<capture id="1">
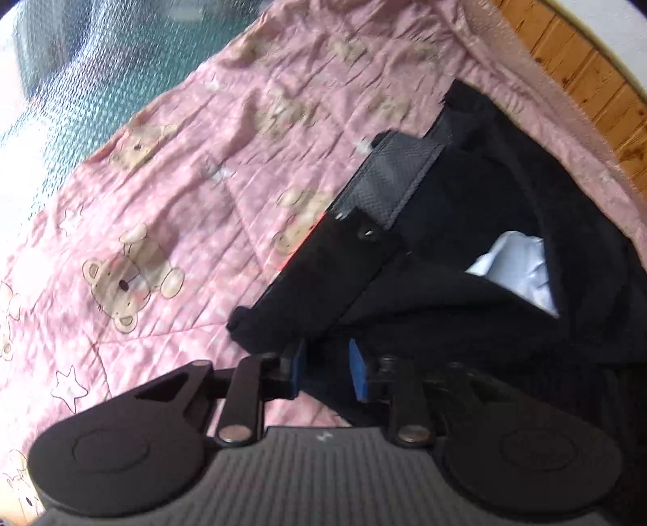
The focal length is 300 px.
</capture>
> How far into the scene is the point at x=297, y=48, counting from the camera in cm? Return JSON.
{"result_cm": 28.2}
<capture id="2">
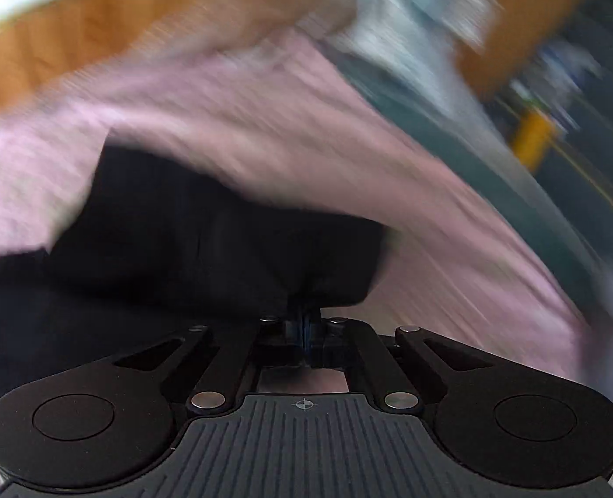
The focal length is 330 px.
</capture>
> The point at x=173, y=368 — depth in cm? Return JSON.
{"result_cm": 6.9}
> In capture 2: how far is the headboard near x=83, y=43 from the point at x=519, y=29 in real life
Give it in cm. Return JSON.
{"result_cm": 137.2}
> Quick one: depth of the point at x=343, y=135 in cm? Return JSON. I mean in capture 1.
{"result_cm": 24.8}
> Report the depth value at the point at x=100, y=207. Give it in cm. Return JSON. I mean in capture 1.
{"result_cm": 17.4}
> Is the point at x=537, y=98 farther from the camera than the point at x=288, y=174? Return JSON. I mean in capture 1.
{"result": true}
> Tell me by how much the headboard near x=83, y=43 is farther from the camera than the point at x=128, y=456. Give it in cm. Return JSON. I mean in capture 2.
{"result_cm": 34.9}
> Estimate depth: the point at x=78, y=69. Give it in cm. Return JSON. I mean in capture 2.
{"result_cm": 42.1}
